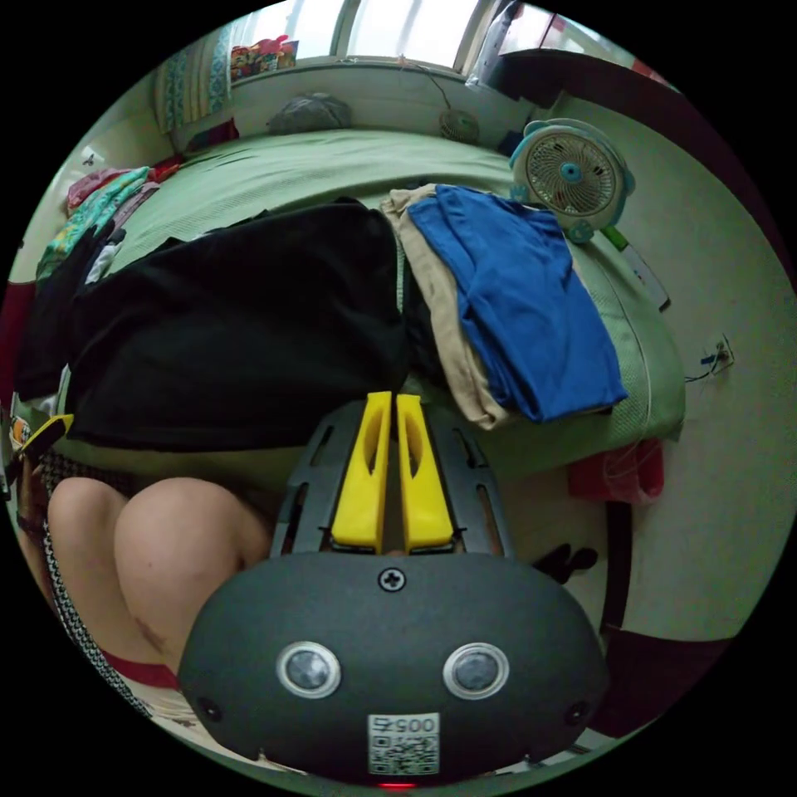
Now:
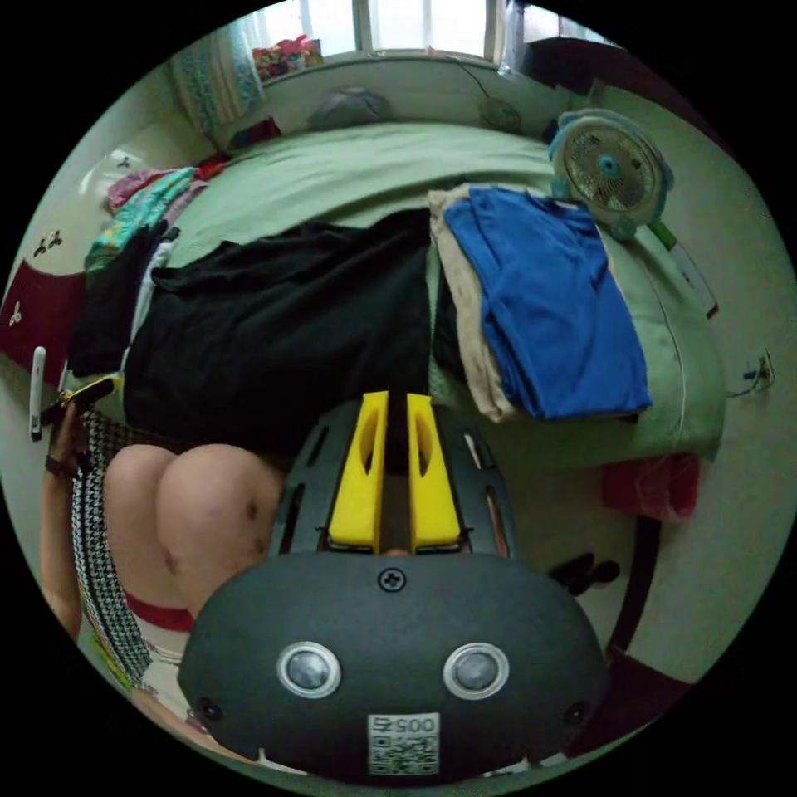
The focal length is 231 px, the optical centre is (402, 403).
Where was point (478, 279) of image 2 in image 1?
[452, 275]
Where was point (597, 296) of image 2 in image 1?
[566, 294]
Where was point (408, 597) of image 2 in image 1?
on the gripper
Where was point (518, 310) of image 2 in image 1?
[499, 306]
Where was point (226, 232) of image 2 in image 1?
[170, 231]
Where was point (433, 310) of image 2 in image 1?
[402, 311]
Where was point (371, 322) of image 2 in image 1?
[332, 324]
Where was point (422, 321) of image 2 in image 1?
[391, 322]
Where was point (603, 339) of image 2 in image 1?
[577, 335]
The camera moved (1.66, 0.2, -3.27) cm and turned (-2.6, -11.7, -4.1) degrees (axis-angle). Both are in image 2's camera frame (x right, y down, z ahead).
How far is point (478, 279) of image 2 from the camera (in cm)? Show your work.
Match in image 1: (452, 275)
Lens distortion: too large to triangulate
Depth ≈ 20.9 cm
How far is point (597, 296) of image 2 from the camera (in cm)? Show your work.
Match in image 1: (566, 294)
Lens distortion: too large to triangulate
Depth ≈ 21.2 cm
